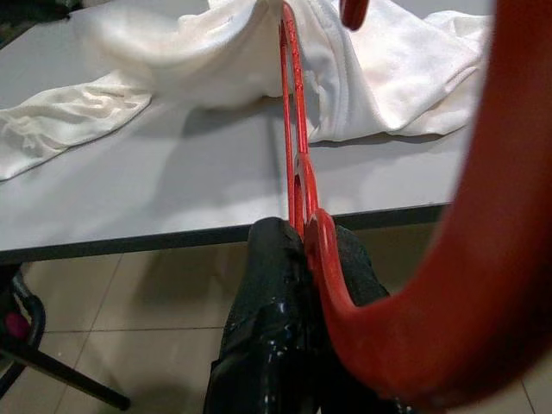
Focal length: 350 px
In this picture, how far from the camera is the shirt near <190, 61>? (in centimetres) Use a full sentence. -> The shirt near <190, 61> has a depth from the camera of 23.4 centimetres.
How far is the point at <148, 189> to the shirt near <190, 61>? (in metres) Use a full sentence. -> Going straight from the point at <148, 189> to the shirt near <190, 61> covers 0.095 metres.
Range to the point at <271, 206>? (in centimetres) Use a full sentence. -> The point at <271, 206> has a depth from the camera of 21.5 centimetres.
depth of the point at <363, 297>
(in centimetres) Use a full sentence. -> From the viewpoint of this photo, the point at <363, 297> is 6.7 centimetres away.
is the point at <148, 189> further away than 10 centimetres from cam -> Yes
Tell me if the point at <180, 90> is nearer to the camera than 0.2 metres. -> No
